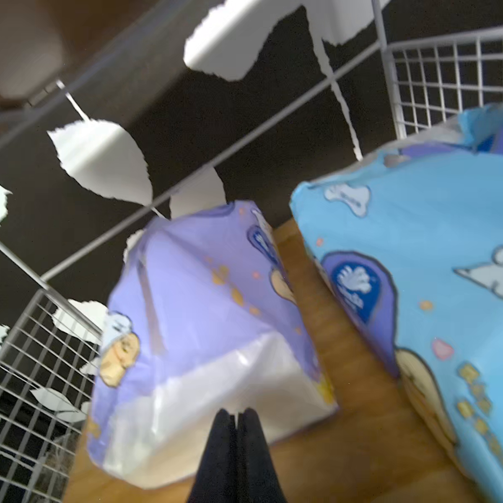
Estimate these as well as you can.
Query: how far in front of the tool tip is the lilac pack at [206, 344], along the approach
I need it in inches. Answer in JSON.
Result: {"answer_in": 0.6}
Query: What's the planar correction from the current tool axis to the lilac pack at [206, 344] (inches)? Answer in JSON. Use signs: + is right and up.
Result: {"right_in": -0.4, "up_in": 0.7}
Query: How far to go forward till I'm level with the light blue pack at [472, 248] (inches)? Answer in JSON.
Result: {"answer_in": 0.4}
Query: Compute the x-y correction (gripper frame, no approach) needed to point the gripper at the light blue pack at [472, 248]. I need it in inches. Answer in JSON. Count right and up as positive.
Result: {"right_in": 2.7, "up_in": 2.1}
